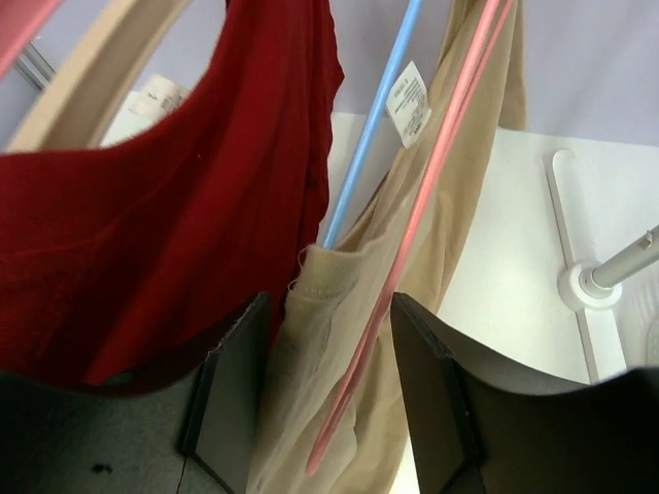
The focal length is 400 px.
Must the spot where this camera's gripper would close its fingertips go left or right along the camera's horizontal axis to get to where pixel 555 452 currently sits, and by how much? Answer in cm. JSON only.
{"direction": "right", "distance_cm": 2.7}

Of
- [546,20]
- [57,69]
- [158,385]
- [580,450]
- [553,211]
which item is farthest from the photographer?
[57,69]

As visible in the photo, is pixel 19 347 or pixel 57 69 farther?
pixel 57 69

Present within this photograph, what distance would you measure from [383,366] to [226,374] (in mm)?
352

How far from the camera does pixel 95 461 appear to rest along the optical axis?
0.047 meters

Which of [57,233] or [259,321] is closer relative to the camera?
[57,233]

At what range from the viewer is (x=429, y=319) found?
0.114m

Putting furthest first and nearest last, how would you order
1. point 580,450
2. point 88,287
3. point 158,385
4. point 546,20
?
point 546,20
point 88,287
point 158,385
point 580,450

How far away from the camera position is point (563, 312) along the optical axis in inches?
17.95

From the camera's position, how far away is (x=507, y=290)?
470mm

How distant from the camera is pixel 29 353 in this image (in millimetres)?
78

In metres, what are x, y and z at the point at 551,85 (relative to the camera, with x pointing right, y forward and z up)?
(0.268, 0.491, 0.204)

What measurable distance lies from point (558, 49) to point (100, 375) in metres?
0.532

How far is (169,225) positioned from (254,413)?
61 mm

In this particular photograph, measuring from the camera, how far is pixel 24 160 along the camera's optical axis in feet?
0.243

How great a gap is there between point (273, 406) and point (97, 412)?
0.088 metres

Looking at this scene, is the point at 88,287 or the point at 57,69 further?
the point at 57,69

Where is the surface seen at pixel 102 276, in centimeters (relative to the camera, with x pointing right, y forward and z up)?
(-5.5, 9.6, -0.6)

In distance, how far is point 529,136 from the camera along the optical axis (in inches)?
22.13

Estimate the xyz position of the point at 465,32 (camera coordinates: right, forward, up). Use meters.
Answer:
(0.071, 0.214, 0.118)

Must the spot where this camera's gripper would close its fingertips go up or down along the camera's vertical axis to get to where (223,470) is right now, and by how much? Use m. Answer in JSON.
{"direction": "down", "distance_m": 0.028}

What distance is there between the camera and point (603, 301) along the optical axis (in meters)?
0.432

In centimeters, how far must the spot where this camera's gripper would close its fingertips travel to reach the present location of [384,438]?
31.6

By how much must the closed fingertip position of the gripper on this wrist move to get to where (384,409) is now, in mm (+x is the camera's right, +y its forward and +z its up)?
(55, 270, -145)

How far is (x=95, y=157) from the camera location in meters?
0.086

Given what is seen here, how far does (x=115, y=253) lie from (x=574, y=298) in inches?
18.62

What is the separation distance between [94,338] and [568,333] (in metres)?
0.479
